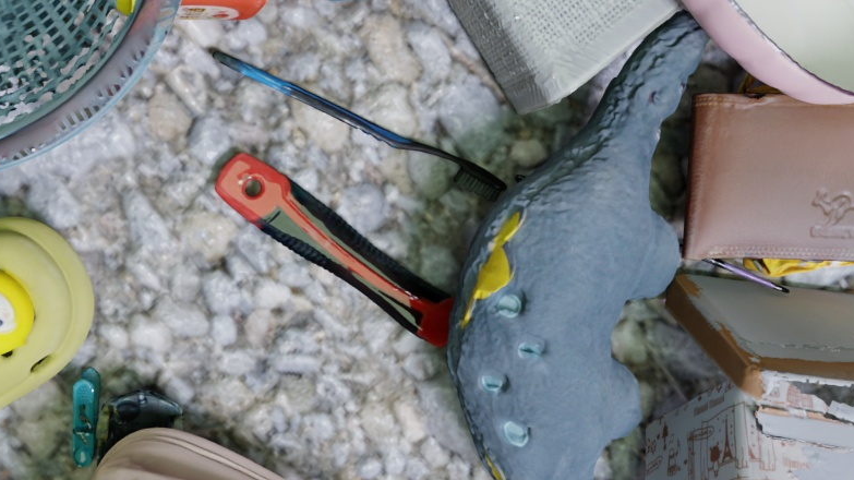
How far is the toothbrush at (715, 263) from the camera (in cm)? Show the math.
Edge pixels: (515, 177), (788, 291)
Physical size across the line of sight ≈ 18.3 cm
Size in the image = √((788 - 515)² + (291 - 177)²) = 296 px
Focal length ≈ 1000 px
Depth = focal length × physical size / size in the image = 1000 × 18.3 / 296 = 61.8 cm
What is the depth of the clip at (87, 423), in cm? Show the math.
Edge pixels: (86, 368), (84, 466)
Physical size across the line of sight ≈ 5.7 cm
Size in the image = √((86 - 84)² + (466 - 368)²) = 98 px
Depth = focal length × physical size / size in the image = 1000 × 5.7 / 98 = 58.2 cm
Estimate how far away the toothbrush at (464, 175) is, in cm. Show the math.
Edge pixels: (211, 48), (501, 192)
Physical size across the line of sight ≈ 19.1 cm
Size in the image = √((501 - 211)² + (192 - 48)²) = 324 px
Depth = focal length × physical size / size in the image = 1000 × 19.1 / 324 = 59.0 cm
